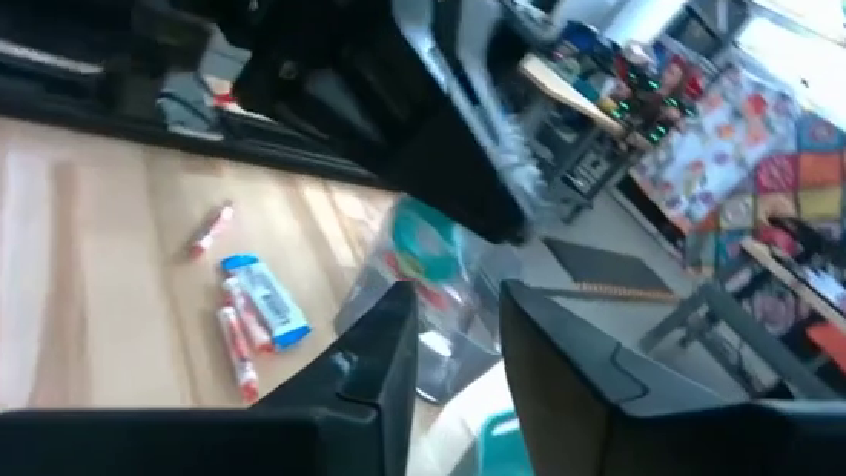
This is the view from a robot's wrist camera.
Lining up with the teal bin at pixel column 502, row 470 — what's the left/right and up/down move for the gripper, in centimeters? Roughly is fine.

Right: 5 centimeters, down: 27 centimeters

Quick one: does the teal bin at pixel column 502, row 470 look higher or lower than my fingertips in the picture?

Lower

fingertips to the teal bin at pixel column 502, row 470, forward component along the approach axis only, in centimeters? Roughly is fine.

About 20 centimeters

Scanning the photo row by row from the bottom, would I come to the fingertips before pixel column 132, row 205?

Yes

